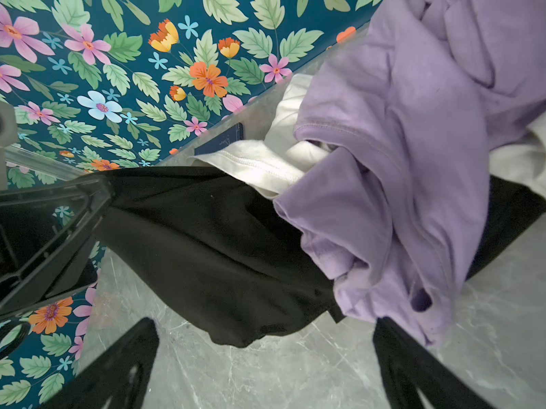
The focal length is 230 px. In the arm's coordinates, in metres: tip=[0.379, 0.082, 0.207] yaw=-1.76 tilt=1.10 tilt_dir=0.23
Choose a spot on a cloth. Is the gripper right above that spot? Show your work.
Cloth: pixel (536, 162)
Going straight down, the gripper lands at: (382, 326)
Gap right in the image ≈ 0.137 m
Gap up in the image ≈ 0.094 m
Image right, in the arm's axes = (cos(yaw), sin(yaw)) = (cos(-1.76), sin(-1.76)) = (-0.188, -0.982)
Image up, in the arm's axes = (-sin(yaw), cos(yaw)) = (0.982, -0.188)
Move = gap right × image right + gap up × image up = 0.137 × (-0.188, -0.982) + 0.094 × (0.982, -0.188) = (0.067, -0.152) m
Target = tip + move = (0.379, 0.082) + (0.067, -0.152) = (0.446, -0.070) m
Distance to move = √(0.067² + (-0.152)²) = 0.166 m
Lined up (within 0.02 m)? 0.166 ≥ 0.02, so no
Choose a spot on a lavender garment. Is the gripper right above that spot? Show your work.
Lavender garment: pixel (431, 92)
Going straight down, the gripper lands at: (382, 326)
Gap right in the image ≈ 0.094 m
Gap up in the image ≈ 0.149 m
Image right, in the arm's axes = (cos(yaw), sin(yaw)) = (cos(-1.76), sin(-1.76)) = (-0.188, -0.982)
Image up, in the arm's axes = (-sin(yaw), cos(yaw)) = (0.982, -0.188)
Move = gap right × image right + gap up × image up = 0.094 × (-0.188, -0.982) + 0.149 × (0.982, -0.188) = (0.129, -0.120) m
Target = tip + move = (0.379, 0.082) + (0.129, -0.120) = (0.508, -0.038) m
Distance to move = √(0.129² + (-0.120)²) = 0.176 m
Lined up (within 0.02 m)? 0.176 ≥ 0.02, so no
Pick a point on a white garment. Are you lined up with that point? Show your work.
White garment: pixel (270, 162)
Going straight down, the gripper lands at: (382, 326)
Gap right in the image ≈ -0.030 m
Gap up in the image ≈ 0.120 m
Image right, in the arm's axes = (cos(yaw), sin(yaw)) = (cos(-1.76), sin(-1.76)) = (-0.188, -0.982)
Image up, in the arm's axes = (-sin(yaw), cos(yaw)) = (0.982, -0.188)
Move = gap right × image right + gap up × image up = -0.030 × (-0.188, -0.982) + 0.120 × (0.982, -0.188) = (0.123, 0.007) m
Target = tip + move = (0.379, 0.082) + (0.123, 0.007) = (0.502, 0.089) m
Distance to move = √(0.123² + 0.007²) = 0.123 m
Lined up (within 0.02 m)? 0.123 ≥ 0.02, so no
